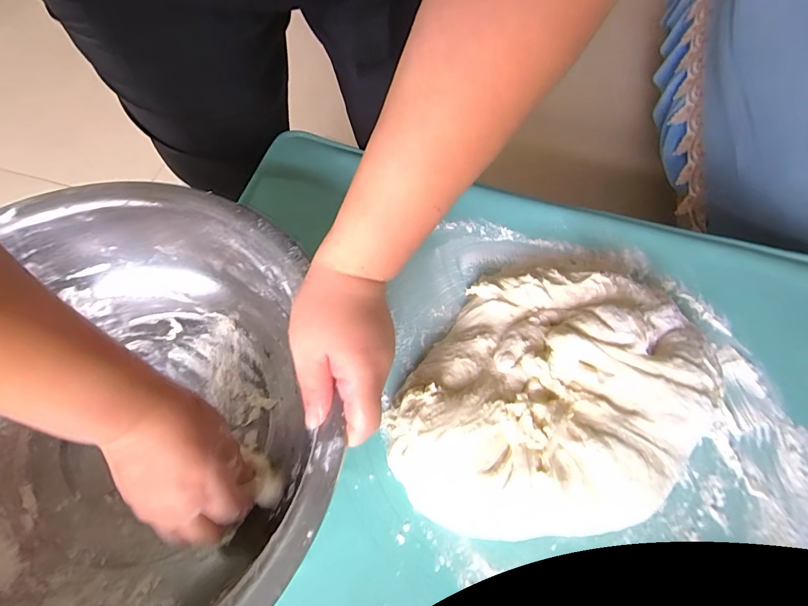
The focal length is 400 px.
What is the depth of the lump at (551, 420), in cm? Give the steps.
Endpoints: (384, 412), (718, 412)
Actual span ≈ 27.8 cm
Apparent span = 718 - 384 = 334 px
Depth = focal length * actual span / apparent span = 400 * 27.8 / 334 = 33.3 cm
